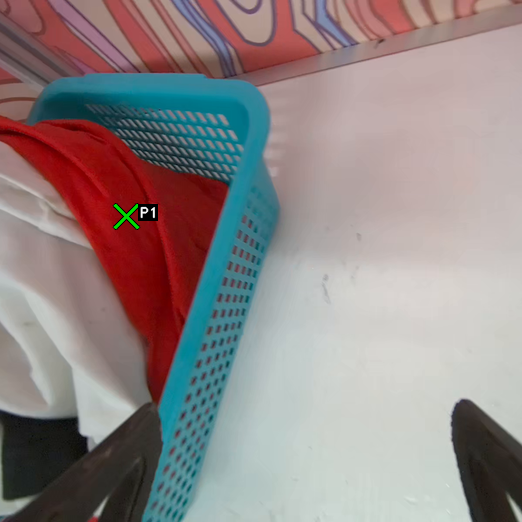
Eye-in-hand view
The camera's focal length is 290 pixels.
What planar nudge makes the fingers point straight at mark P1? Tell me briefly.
Just 109 millimetres to the left and 26 millimetres up.
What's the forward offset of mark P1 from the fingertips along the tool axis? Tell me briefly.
Mark P1: 116 millimetres.
